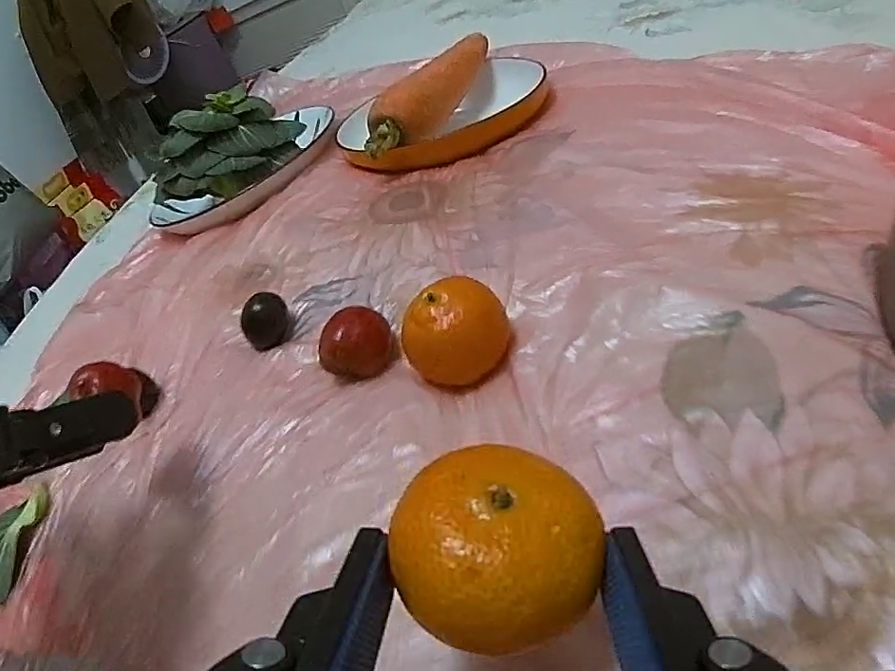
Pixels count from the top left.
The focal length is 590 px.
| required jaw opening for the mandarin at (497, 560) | 4.1 centimetres |
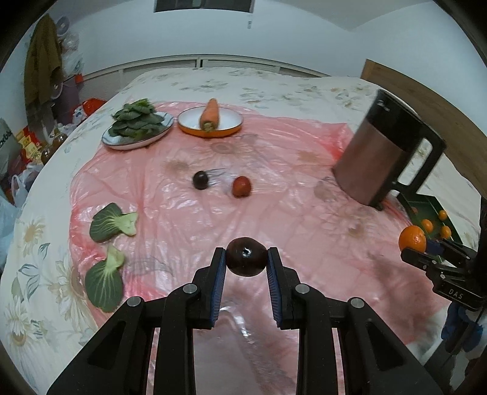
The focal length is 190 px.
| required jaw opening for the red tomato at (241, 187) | 3.1 centimetres |
